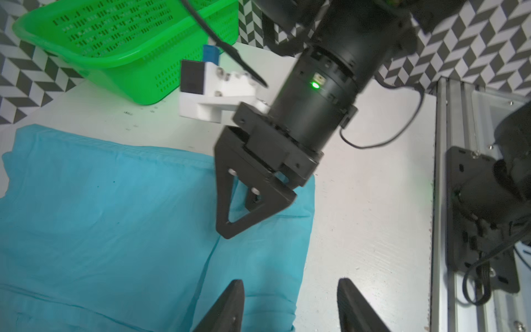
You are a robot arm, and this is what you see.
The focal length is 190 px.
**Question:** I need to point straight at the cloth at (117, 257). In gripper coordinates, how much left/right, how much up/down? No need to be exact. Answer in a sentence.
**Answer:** In the tool frame, pointing the fingers straight at the cloth at (117, 257) calls for a shift of 18 centimeters left and 9 centimeters down.

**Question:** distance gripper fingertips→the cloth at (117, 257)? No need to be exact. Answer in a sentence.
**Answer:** The gap from the gripper tips to the cloth is around 22 centimeters.

